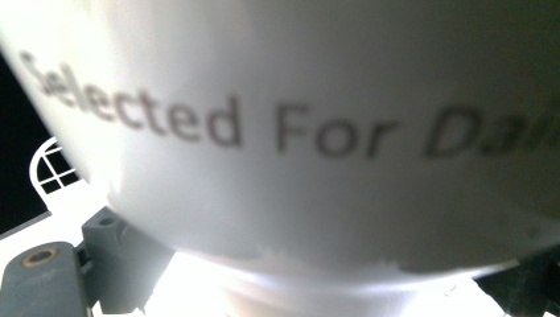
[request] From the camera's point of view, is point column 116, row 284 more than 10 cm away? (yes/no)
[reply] no
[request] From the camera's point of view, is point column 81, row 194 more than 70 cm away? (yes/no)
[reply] no
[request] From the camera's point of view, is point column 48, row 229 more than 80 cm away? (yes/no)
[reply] no
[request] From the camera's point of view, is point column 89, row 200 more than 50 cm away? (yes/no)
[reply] no
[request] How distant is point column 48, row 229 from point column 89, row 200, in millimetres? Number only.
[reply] 368
